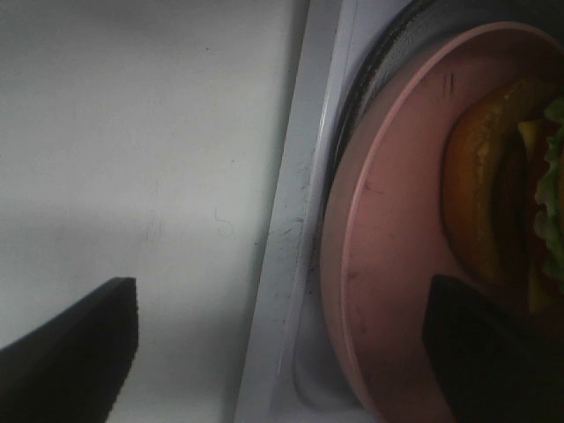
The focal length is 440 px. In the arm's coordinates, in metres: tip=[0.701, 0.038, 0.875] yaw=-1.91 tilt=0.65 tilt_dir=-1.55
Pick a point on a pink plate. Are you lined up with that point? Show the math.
Pink plate: at (388, 292)
Where the gripper would land if it went straight down: (145, 234)
Offset right in the picture ≈ 0.104 m
Offset up in the picture ≈ -0.033 m
Picture right, in the arm's axes = (cos(yaw), sin(yaw)) = (cos(-1.91), sin(-1.91)) = (-0.333, -0.943)
Picture up, in the arm's axes = (-sin(yaw), cos(yaw)) = (0.943, -0.333)
Move = offset right * picture right + offset up * picture up = 0.104 * (-0.333, -0.943) + (-0.033) * (0.943, -0.333) = (-0.066, -0.087) m
Goal = tip + move = (0.701, 0.038) + (-0.066, -0.087) = (0.635, -0.049) m
Length of the move = sqrt((-0.066)^2 + (-0.087)^2) = 0.109 m
Lined up (within 0.02 m)? 0.109 >= 0.02, so no
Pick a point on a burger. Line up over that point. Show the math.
Burger: at (511, 203)
Where the gripper would land if it went straight down: (145, 234)
Offset right in the picture ≈ 0.138 m
Offset up in the picture ≈ 0.016 m
Picture right, in the arm's axes = (cos(yaw), sin(yaw)) = (cos(-1.91), sin(-1.91)) = (-0.333, -0.943)
Picture up, in the arm's axes = (-sin(yaw), cos(yaw)) = (0.943, -0.333)
Move = offset right * picture right + offset up * picture up = 0.138 * (-0.333, -0.943) + 0.016 * (0.943, -0.333) = (-0.031, -0.135) m
Goal = tip + move = (0.701, 0.038) + (-0.031, -0.135) = (0.670, -0.097) m
Length of the move = sqrt((-0.031)^2 + (-0.135)^2) = 0.139 m
Lined up before the move (within 0.02 m)? 0.139 >= 0.02, so no
